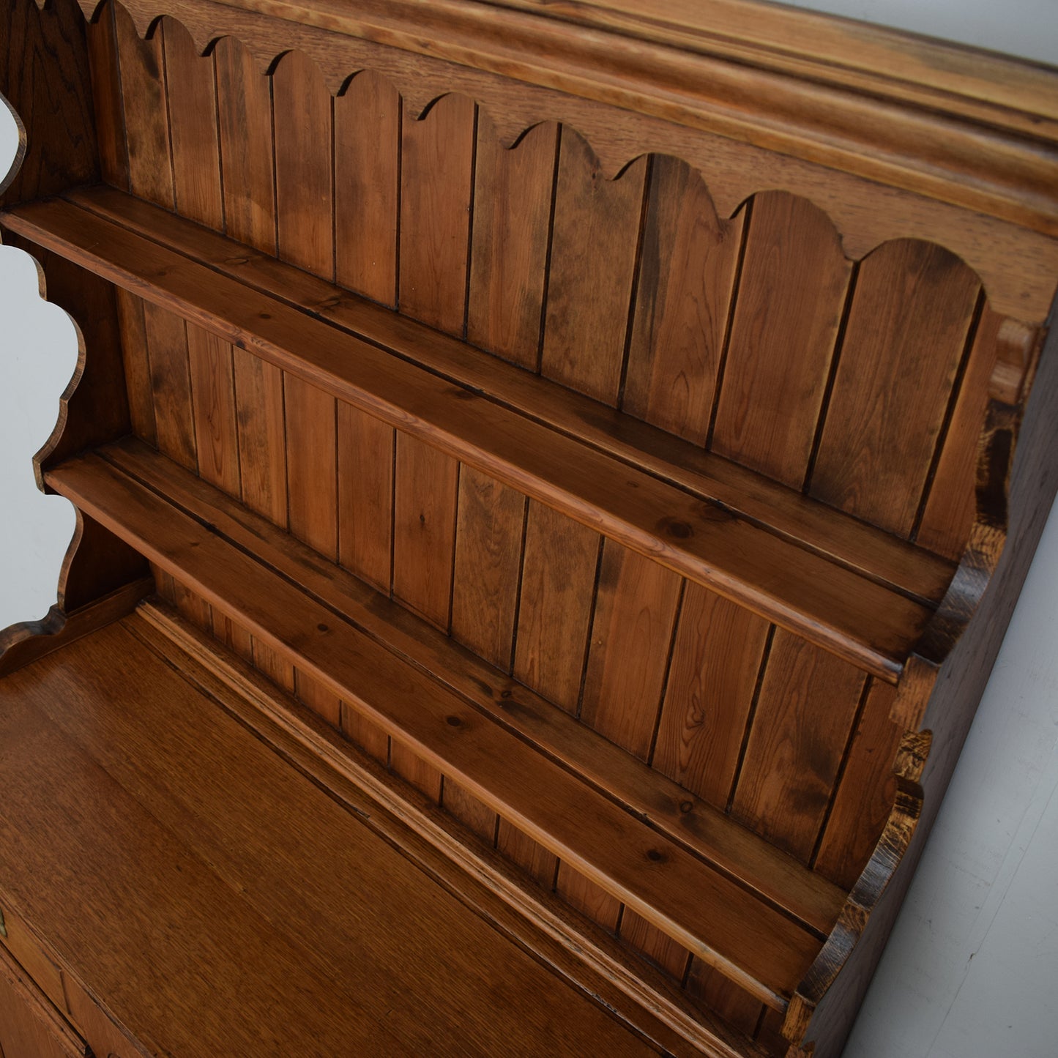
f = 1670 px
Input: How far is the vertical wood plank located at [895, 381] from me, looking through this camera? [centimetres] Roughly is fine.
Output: 166
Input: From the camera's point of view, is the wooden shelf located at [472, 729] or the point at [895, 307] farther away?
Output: wooden shelf located at [472, 729]
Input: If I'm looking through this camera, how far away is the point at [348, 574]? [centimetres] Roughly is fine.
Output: 239
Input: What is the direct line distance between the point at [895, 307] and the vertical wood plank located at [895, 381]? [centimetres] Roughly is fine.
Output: 8
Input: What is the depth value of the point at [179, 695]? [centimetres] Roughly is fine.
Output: 265
